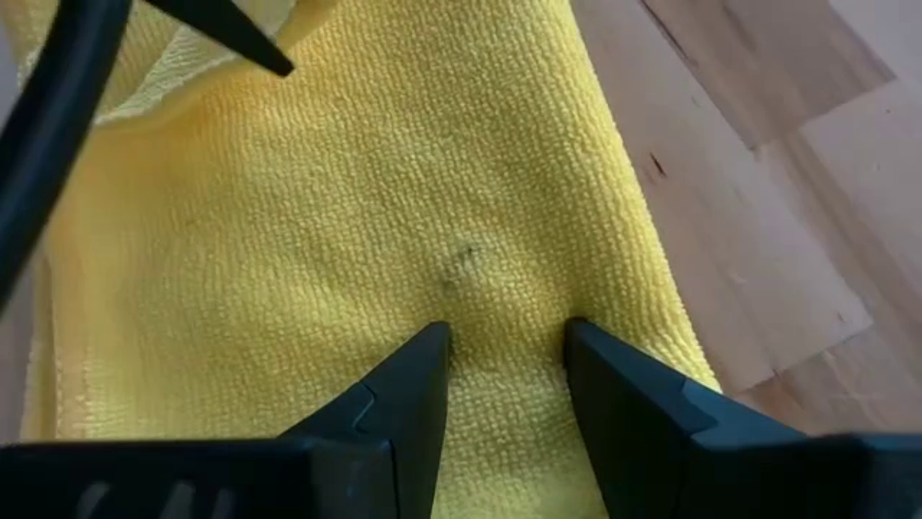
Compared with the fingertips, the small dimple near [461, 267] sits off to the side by 1.2 centimeters to the left.
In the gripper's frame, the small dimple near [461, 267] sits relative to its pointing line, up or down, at 1.7 centimeters up.
